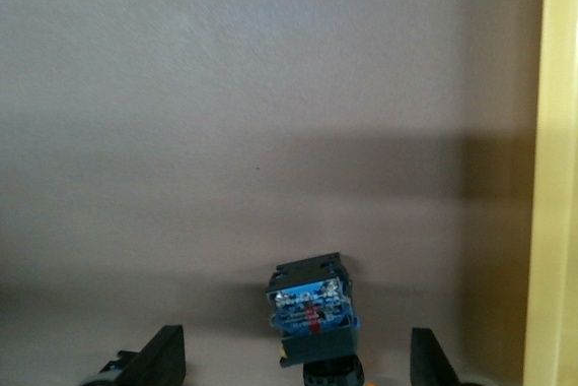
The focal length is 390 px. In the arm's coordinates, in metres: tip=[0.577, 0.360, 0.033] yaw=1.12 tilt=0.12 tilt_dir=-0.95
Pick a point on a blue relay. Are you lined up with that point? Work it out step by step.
Blue relay: at (314, 317)
Spot straight below the gripper: (303, 325)
Offset right in the picture ≈ 0.005 m
Offset up in the picture ≈ 0.004 m
Picture right, in the arm's axes = (cos(yaw), sin(yaw)) = (cos(1.12), sin(1.12)) = (0.436, 0.900)
Picture up, in the arm's axes = (-sin(yaw), cos(yaw)) = (-0.900, 0.436)
Move = offset right × picture right + offset up × picture up = 0.005 × (0.436, 0.900) + 0.004 × (-0.900, 0.436) = (-0.001, 0.006) m
New position = tip + move = (0.577, 0.360) + (-0.001, 0.006) = (0.576, 0.366) m
Length of the move = √((-0.001)² + 0.006²) = 0.006 m
Lined up (within 0.02 m)? 0.006 < 0.02, so yes
